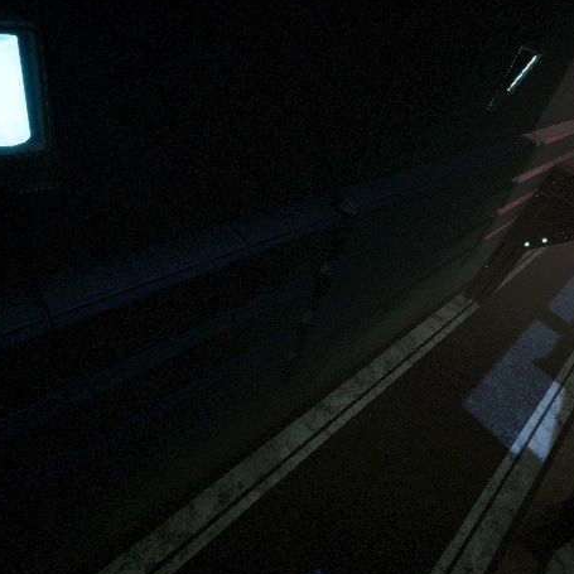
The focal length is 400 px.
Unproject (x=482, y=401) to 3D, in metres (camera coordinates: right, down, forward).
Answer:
(4.99, 2.89, 10.32)

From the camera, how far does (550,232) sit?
10515mm

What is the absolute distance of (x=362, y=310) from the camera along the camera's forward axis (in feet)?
22.2

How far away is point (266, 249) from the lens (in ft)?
11.7

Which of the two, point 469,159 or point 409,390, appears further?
point 409,390

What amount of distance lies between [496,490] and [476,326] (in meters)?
4.81

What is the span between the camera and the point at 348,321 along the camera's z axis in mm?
6616

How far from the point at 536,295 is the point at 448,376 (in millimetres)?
6103

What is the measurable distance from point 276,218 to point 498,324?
11.2m

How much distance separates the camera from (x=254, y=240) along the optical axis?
3.49 metres

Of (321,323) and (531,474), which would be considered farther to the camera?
(531,474)

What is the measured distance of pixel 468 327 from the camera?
39.7 feet

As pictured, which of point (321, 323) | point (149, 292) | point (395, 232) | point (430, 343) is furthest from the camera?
point (430, 343)

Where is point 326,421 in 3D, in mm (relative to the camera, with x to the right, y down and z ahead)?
(878, 2894, 9067)

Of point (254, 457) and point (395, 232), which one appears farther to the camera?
point (254, 457)

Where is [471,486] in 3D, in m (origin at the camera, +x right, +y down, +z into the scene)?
(3.91, 4.17, 8.75)

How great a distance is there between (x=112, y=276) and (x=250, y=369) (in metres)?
2.65

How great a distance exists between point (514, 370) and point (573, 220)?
4398 millimetres

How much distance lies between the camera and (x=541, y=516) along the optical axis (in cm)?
794

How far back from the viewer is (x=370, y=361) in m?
10.4

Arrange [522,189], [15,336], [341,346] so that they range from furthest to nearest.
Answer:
1. [522,189]
2. [341,346]
3. [15,336]

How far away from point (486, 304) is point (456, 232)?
6.65 meters

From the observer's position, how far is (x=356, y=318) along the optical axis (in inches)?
278
